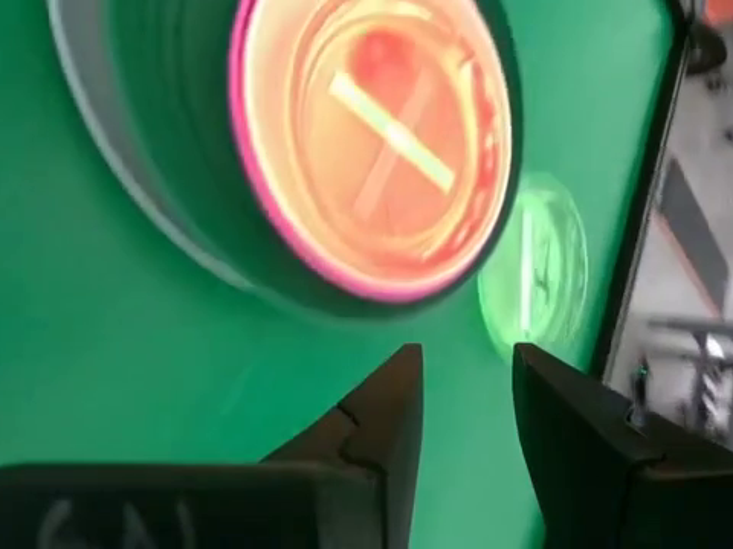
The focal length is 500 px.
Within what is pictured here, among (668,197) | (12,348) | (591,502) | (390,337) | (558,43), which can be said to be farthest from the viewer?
(668,197)

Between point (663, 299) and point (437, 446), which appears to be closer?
point (437, 446)

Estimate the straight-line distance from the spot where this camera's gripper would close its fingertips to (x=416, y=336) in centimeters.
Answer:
22.3

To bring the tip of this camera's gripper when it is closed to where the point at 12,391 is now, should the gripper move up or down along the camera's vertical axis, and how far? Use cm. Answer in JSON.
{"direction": "down", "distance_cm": 2.5}

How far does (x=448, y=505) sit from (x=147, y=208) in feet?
0.93

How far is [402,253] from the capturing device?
273 mm

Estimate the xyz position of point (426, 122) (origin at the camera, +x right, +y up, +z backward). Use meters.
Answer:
(0.037, 0.091, -0.296)

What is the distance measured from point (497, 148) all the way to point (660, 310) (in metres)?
2.73

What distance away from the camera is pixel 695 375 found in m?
2.58

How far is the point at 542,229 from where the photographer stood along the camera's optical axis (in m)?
0.42

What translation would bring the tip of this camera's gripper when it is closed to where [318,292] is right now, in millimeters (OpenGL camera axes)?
(-44, 11, -135)

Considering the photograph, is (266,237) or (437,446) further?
(437,446)

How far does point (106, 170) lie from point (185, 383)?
0.10m

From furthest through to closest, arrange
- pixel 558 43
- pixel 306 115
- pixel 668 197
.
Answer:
pixel 668 197
pixel 558 43
pixel 306 115

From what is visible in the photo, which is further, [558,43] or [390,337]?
[558,43]

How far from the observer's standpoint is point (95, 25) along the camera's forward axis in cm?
19.2

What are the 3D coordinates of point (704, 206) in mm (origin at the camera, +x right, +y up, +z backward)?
(2124, 429, -2904)

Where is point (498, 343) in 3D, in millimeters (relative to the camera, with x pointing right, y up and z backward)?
(103, -54, -376)

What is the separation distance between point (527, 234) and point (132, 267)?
0.978 feet

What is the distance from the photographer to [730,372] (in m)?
2.45

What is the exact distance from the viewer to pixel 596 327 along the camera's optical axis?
0.49 meters

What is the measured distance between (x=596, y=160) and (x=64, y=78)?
0.44m

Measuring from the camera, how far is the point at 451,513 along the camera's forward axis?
1.170 feet

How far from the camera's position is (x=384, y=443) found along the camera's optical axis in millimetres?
64

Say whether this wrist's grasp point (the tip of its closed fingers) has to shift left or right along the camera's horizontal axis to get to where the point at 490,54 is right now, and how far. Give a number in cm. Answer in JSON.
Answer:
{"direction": "right", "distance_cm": 5.5}

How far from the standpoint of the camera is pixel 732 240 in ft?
10.73

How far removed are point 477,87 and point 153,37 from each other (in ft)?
0.60
